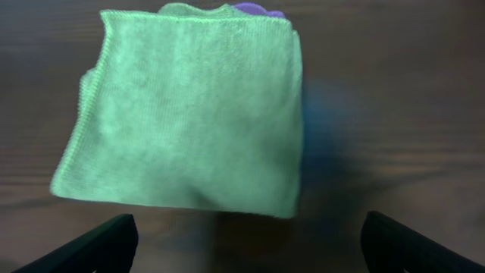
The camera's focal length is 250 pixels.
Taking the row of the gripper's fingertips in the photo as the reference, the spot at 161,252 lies below it.
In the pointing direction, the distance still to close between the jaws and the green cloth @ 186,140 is 0.069 m.
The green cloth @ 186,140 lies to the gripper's left.
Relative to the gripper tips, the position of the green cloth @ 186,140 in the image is higher.
